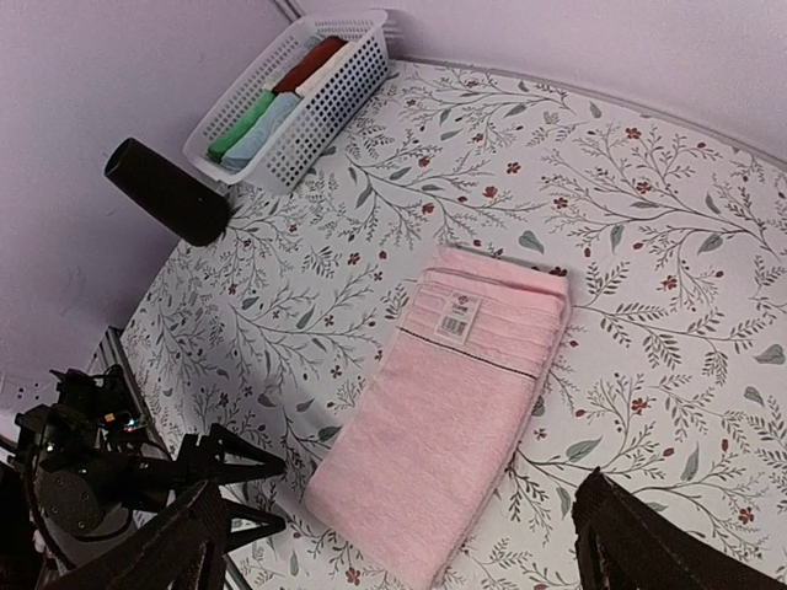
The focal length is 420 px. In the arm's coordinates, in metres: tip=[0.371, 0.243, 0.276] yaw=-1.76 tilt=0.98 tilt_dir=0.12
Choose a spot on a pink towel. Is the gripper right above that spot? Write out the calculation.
Pink towel: pixel (411, 472)
Spot straight below the gripper: (538, 485)
Error right in the picture ≈ -0.109 m
Error up in the picture ≈ 0.021 m
Picture right, in the arm's axes = (cos(yaw), sin(yaw)) = (cos(-1.76), sin(-1.76)) = (-0.188, -0.982)
Picture up, in the arm's axes = (-sin(yaw), cos(yaw)) = (0.982, -0.188)
Move = error right × picture right + error up × picture up = -0.109 × (-0.188, -0.982) + 0.021 × (0.982, -0.188) = (0.041, 0.103) m
Goal = tip + move = (0.371, 0.243) + (0.041, 0.103) = (0.412, 0.346) m
Length of the move = √(0.041² + 0.103²) = 0.111 m
Lined up (within 0.02 m)? 0.111 ≥ 0.02, so no
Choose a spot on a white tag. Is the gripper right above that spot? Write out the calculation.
White tag: pixel (458, 318)
Spot straight below the gripper: (538, 485)
Error right in the picture ≈ -0.055 m
Error up in the picture ≈ 0.159 m
Picture right, in the arm's axes = (cos(yaw), sin(yaw)) = (cos(-1.76), sin(-1.76)) = (-0.188, -0.982)
Picture up, in the arm's axes = (-sin(yaw), cos(yaw)) = (0.982, -0.188)
Move = error right × picture right + error up × picture up = -0.055 × (-0.188, -0.982) + 0.159 × (0.982, -0.188) = (0.166, 0.024) m
Goal = tip + move = (0.371, 0.243) + (0.166, 0.024) = (0.537, 0.267) m
Length of the move = √(0.166² + 0.024²) = 0.168 m
Lined up (within 0.02 m)? 0.168 ≥ 0.02, so no
